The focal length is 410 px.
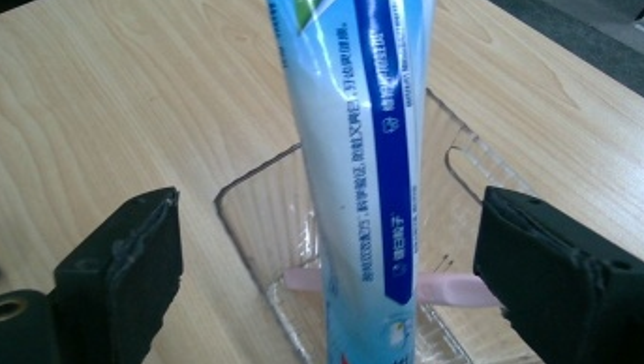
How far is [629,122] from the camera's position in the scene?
302mm

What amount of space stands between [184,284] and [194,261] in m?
0.014

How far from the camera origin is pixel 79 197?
0.257 meters

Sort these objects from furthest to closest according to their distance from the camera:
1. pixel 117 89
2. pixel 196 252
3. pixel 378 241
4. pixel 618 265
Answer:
pixel 117 89
pixel 196 252
pixel 378 241
pixel 618 265

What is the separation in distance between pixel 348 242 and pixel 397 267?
18 mm

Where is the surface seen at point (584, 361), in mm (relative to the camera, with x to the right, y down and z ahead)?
(44, 30, 70)

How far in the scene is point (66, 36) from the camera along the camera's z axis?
13.30 inches

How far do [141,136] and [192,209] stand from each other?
0.074 meters

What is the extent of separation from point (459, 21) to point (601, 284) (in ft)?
1.092

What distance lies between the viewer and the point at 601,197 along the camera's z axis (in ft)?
0.883

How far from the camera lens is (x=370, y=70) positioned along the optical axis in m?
0.116

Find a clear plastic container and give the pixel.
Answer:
(245,214)

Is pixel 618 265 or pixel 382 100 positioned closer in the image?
pixel 618 265

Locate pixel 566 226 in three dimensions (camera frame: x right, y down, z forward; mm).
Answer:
(46, 8, 80)

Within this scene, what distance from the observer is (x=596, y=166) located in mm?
281

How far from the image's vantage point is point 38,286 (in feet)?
0.742

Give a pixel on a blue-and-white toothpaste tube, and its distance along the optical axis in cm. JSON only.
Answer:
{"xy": [361, 151], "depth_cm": 12.3}

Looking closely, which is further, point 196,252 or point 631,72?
point 631,72

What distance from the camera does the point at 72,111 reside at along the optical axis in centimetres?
29.5
